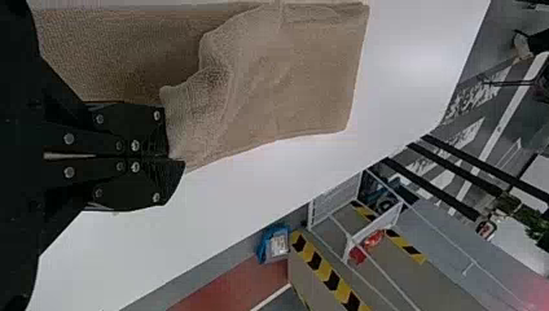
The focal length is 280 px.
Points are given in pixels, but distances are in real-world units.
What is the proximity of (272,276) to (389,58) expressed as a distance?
8.171 ft

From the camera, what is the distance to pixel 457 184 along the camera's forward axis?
4.714m

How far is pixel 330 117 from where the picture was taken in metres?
0.434

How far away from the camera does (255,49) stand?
0.982ft

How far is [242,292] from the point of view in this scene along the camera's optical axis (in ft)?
7.984

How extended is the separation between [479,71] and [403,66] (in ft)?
10.300

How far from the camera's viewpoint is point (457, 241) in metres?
2.163

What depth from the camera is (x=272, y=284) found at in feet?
8.757

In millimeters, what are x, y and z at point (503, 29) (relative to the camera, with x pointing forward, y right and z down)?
(2713, 2183, -1218)

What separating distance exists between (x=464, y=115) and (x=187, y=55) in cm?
386.4

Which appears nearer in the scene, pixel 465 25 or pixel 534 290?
pixel 465 25

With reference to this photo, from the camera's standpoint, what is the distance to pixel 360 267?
202.1 centimetres

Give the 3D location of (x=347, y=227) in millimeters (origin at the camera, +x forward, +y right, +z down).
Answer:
(2292, 563, 597)

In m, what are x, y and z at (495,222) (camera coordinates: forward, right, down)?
(8.309, 6.463, 2.029)

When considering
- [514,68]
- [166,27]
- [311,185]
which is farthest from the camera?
[514,68]

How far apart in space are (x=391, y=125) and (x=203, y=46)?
0.465 metres

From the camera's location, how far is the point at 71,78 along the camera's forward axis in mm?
228

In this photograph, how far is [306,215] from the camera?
7.516 ft

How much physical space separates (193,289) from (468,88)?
3.271 meters

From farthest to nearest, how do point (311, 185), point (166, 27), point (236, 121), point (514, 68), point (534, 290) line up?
point (514, 68) → point (534, 290) → point (311, 185) → point (236, 121) → point (166, 27)

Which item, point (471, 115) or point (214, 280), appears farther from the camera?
point (471, 115)

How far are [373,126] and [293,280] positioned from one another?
2.385 m

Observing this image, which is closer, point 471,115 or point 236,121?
point 236,121
